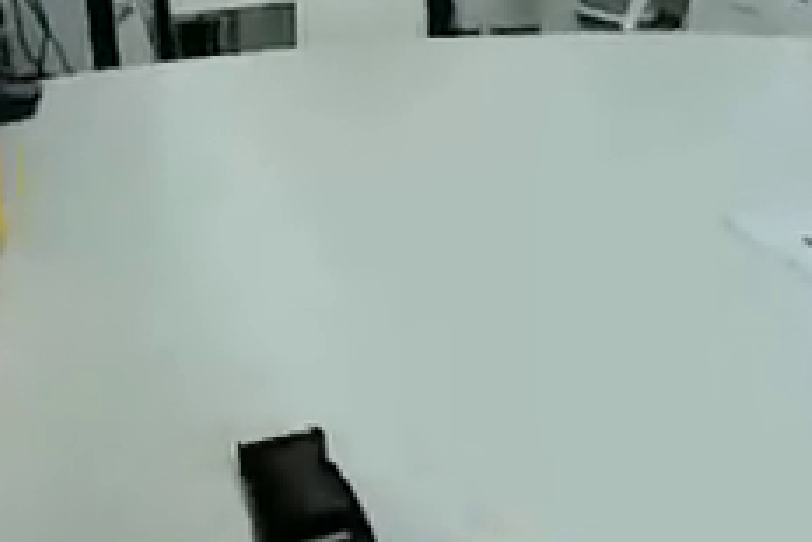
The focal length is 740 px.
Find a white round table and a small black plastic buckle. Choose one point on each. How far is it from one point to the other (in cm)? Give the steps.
White round table: at (810, 463), depth ~ 15.6 cm
Small black plastic buckle: at (306, 501), depth ~ 13.9 cm
Gap in the image plane ~ 12.6 cm
Depth gap = 15.6 - 13.9 = 1.7 cm
Straight-line distance = sqrt(gap in the image plane**2 + depth gap**2) = sqrt(12.6**2 + 1.7**2) = 12.7 cm
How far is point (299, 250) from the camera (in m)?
0.282
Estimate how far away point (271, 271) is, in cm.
26.6
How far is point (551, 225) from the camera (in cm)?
29.5
